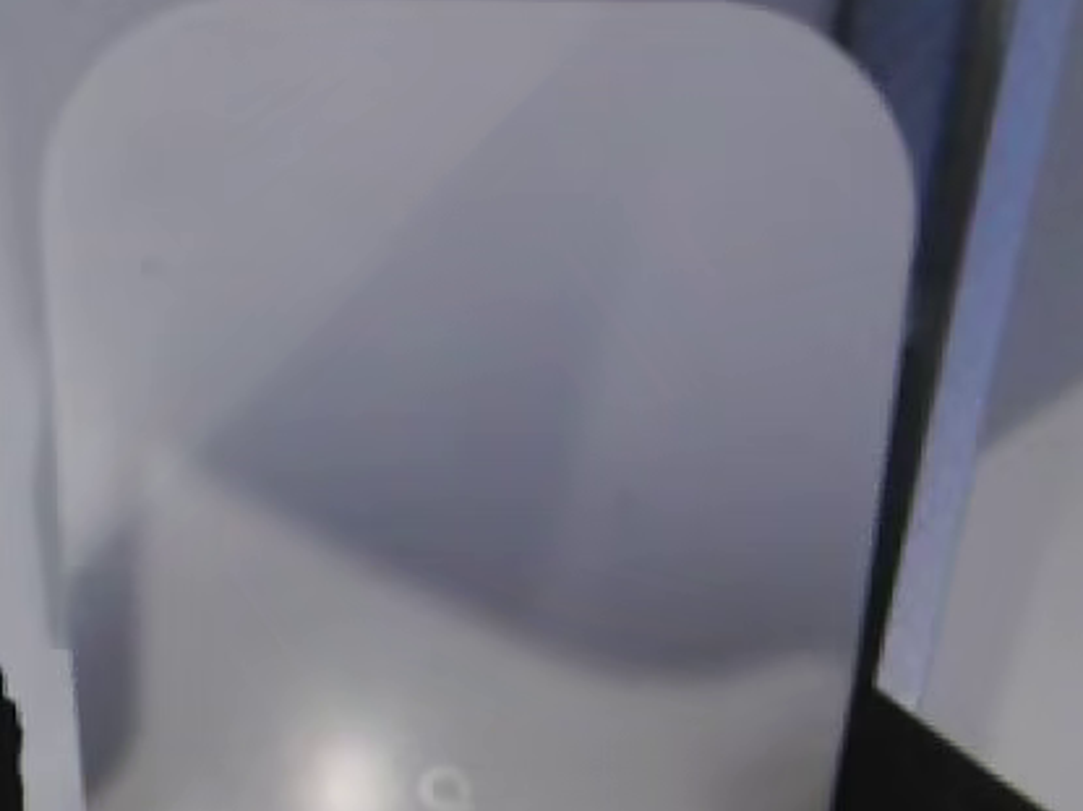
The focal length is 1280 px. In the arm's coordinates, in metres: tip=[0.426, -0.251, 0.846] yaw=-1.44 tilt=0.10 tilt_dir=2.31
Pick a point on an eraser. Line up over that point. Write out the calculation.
Eraser: pixel (471, 554)
Going straight down, the gripper lands at: (385, 745)
Error right in the image: about 0.007 m
Error up in the image: about 0.029 m
Image right, in the arm's axes = (cos(yaw), sin(yaw)) = (cos(-1.44), sin(-1.44)) = (0.130, -0.991)
Image up, in the arm's axes = (-sin(yaw), cos(yaw)) = (0.991, 0.130)
Move = error right * image right + error up * image up = 0.007 * (0.130, -0.991) + 0.029 * (0.991, 0.130) = (0.030, -0.003) m
Goal = tip + move = (0.426, -0.251) + (0.030, -0.003) = (0.456, -0.254) m
Distance to move = sqrt(0.030^2 + (-0.003)^2) = 0.030 m
Already lined up (within 0.02 m)? 0.030 >= 0.02, so no
